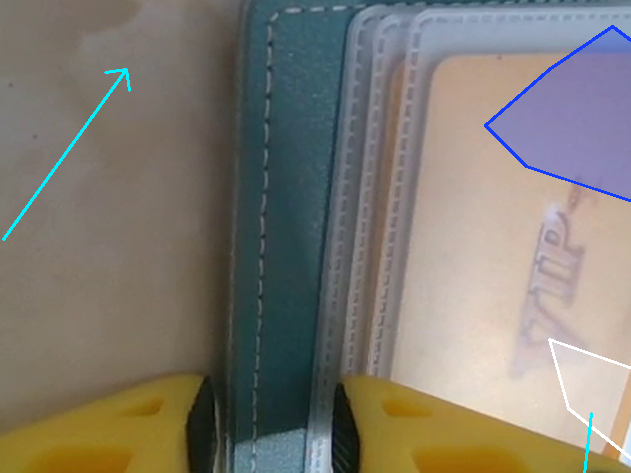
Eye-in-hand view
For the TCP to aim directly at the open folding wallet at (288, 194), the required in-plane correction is 0.2 cm right and 3.2 cm up.
